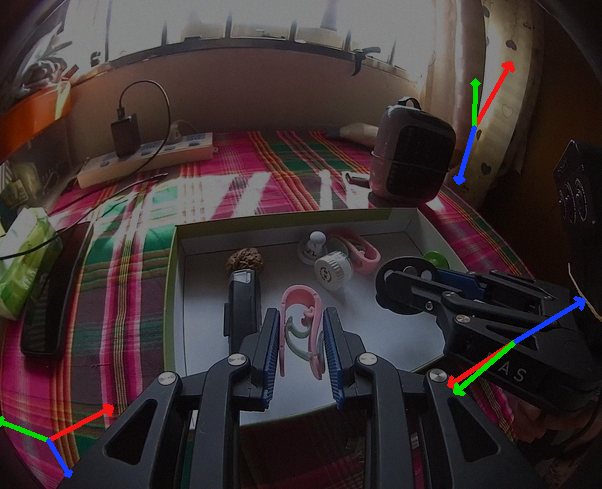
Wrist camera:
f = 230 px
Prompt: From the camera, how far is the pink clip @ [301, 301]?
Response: 12.2 cm

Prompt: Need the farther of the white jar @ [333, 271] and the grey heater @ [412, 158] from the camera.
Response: The grey heater

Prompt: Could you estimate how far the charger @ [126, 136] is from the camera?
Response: 25.4 cm

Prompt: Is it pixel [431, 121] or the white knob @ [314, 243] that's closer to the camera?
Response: The white knob @ [314, 243]

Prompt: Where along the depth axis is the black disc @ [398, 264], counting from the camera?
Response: 15.2 cm

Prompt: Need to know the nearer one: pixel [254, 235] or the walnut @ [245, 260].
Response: The walnut @ [245, 260]

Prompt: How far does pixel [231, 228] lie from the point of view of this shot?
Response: 18.4 cm

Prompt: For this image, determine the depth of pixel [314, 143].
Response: 43.1 cm

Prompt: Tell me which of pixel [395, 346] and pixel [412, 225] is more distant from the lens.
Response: Pixel [412, 225]

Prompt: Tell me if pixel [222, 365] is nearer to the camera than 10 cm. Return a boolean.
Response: True

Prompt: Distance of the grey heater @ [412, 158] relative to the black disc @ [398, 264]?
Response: 17.8 cm

